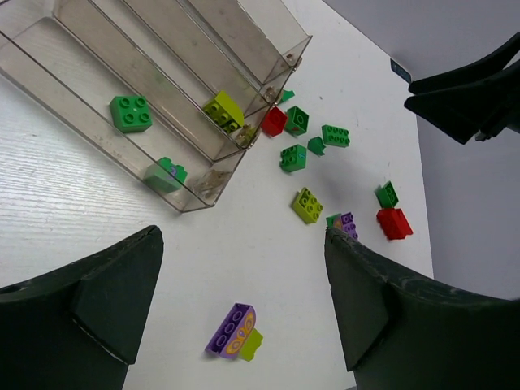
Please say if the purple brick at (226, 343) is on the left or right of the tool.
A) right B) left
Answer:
B
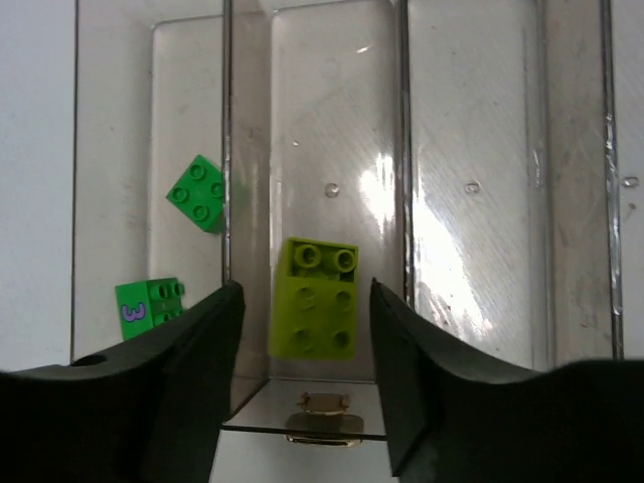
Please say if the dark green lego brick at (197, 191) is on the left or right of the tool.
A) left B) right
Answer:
A
